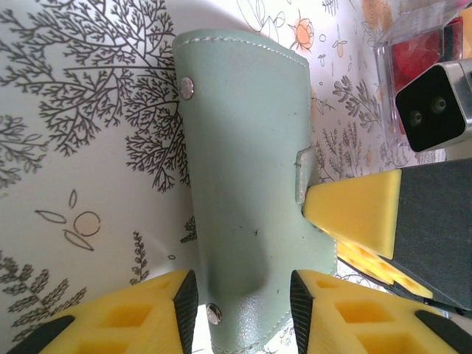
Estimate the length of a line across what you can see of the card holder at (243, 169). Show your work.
Actual size ≈ 10.9 cm
Opposite edges: (236, 30), (278, 331)
Size in pixels = √((278 - 236)² + (331 - 30)²) = 304 px
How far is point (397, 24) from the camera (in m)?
0.265
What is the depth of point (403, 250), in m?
0.104
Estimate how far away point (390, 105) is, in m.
0.275
